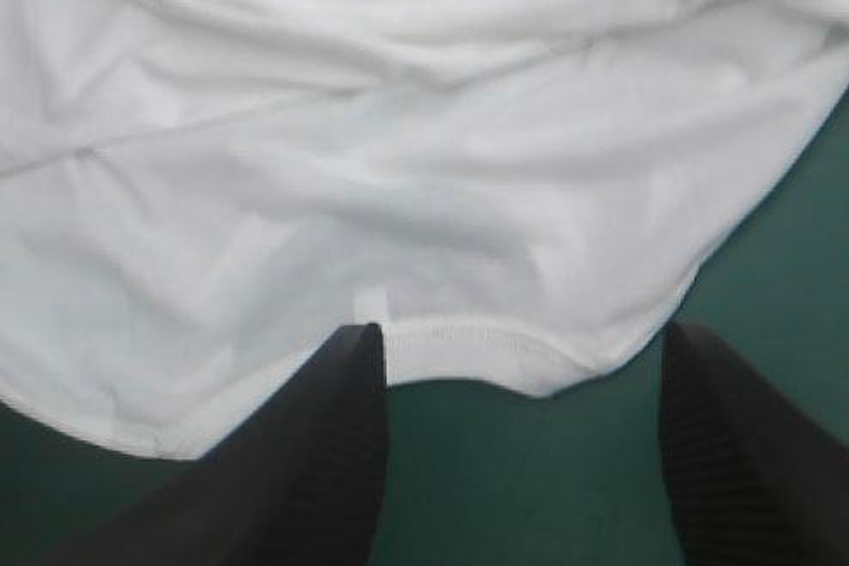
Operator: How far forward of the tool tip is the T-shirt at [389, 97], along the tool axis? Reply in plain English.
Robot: Counting only the direction the gripper points, the T-shirt at [389, 97] is ahead of the jaw tips by 268 mm.
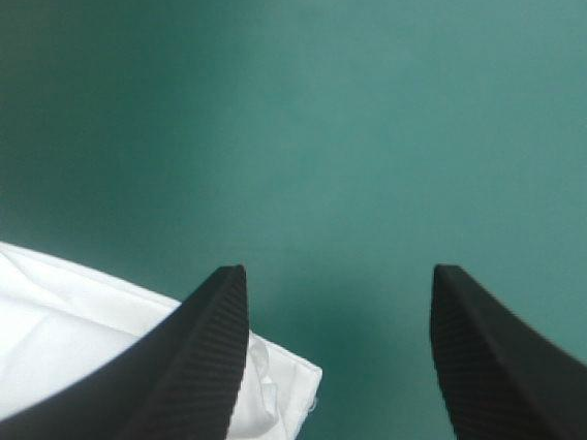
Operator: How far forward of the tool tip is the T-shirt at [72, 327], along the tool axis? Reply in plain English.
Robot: Counting only the direction the gripper points, the T-shirt at [72, 327] is ahead of the jaw tips by 85 mm.
